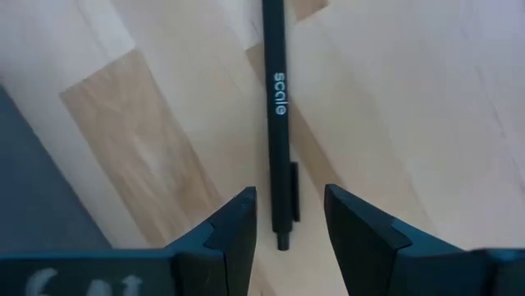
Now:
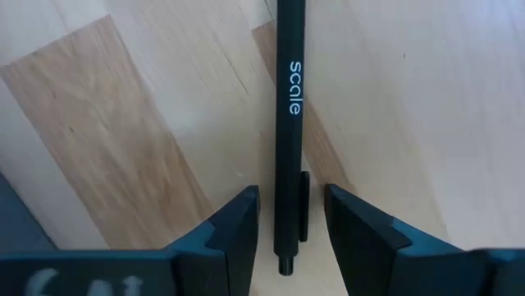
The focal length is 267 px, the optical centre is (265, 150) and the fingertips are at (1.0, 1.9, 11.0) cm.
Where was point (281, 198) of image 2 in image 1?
[275, 184]
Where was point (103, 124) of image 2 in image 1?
[134, 131]
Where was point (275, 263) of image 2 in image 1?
[273, 240]
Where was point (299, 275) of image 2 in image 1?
[295, 249]
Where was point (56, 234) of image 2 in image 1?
[101, 223]
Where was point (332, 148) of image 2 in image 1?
[315, 143]
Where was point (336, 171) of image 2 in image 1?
[320, 162]
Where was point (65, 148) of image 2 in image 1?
[106, 152]
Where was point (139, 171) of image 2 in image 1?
[163, 169]
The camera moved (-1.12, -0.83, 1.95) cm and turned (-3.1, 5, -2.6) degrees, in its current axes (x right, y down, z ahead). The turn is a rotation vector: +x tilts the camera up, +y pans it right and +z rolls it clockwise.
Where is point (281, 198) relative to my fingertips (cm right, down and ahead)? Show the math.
In image 1: (275, 184)
Lens distortion: small
With the camera's turn undone = (275, 184) rotated by (3.1, -5, 2.6) degrees = (250, 169)
Shift in x = 250 − 281 = -31 px
Pixels from centre = 250 − 265 = -15 px
Depth = (focal length × move right − pixels from centre × move ahead) ÷ shift = (267 × (-1.12) − (-15) × 1.95) ÷ (-31) = (-299.04 − (-29.25)) ÷ (-31) = -269.79 ÷ (-31) = 8.7 cm
Right of the camera = (x − centre x) × depth ÷ focal length = (281 − 265) × 8.7 ÷ 267 = 0.5 cm
Down from the camera = (y − centre y) × depth ÷ focal length = (198 − 150) × 8.7 ÷ 267 = 1.6 cm
Offset = (right, down, depth) − fingertips = (0.5, 1.6, 8.7) − (1.0, 1.9, 11.0) = (-0.5, -0.3, -2.3) cm
Would the fingertips close on that exact spot? maybe
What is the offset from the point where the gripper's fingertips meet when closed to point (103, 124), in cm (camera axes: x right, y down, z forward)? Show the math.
In image 1: (134, 131)
Lens distortion: small
With the camera's turn undone = (134, 131) rotated by (3.1, -5, 2.6) degrees = (104, 108)
Shift in y = 108 − 124 = -16 px
Pixels from centre = 108 − 150 = -42 px
Depth = (focal length × move down − pixels from centre × move ahead) ÷ shift = (267 × (-0.83) − (-42) × 1.95) ÷ (-16) = (-221.61 − (-81.9)) ÷ (-16) = -139.71 ÷ (-16) = 8.7 cm
Right of the camera = (x − centre x) × depth ÷ focal length = (103 − 265) × 8.7 ÷ 267 = -5.3 cm
Down from the camera = (y − centre y) × depth ÷ focal length = (124 − 150) × 8.7 ÷ 267 = -0.8 cm
Offset = (right, down, depth) − fingertips = (-5.3, -0.8, 8.7) − (1.0, 1.9, 11.0) = (-6.3, -2.7, -2.3) cm
Would the fingertips close on that exact spot? no
